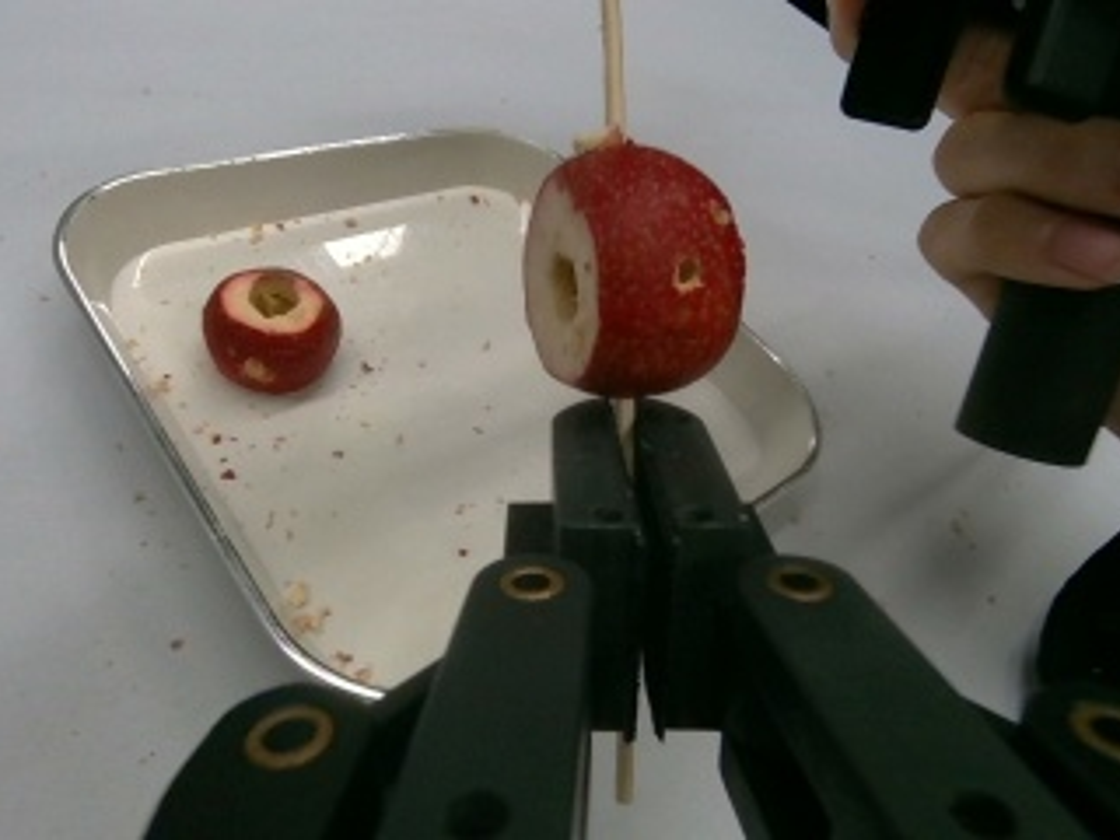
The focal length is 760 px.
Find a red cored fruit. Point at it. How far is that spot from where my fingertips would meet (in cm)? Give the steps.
Where the fingertips would meet: at (608, 470), depth ~ 11.4 cm
Red cored fruit: at (271, 320), depth ~ 16.4 cm
Forward = object depth - fingertip depth = 16.4 - 11.4 = 5.0 cm
Right of the fingertips ~ -6.8 cm
Down from the fingertips ~ -2.9 cm
Straight-line distance = sqrt(forward**2 + right**2 + down**2) = sqrt(5.0**2 + (-6.8)**2 + (-2.9)**2) = 8.9 cm
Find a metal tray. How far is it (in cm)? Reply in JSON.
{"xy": [355, 481], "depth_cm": 16.5}
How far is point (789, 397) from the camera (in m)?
0.207
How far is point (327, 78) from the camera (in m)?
0.272
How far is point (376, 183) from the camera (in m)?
0.227
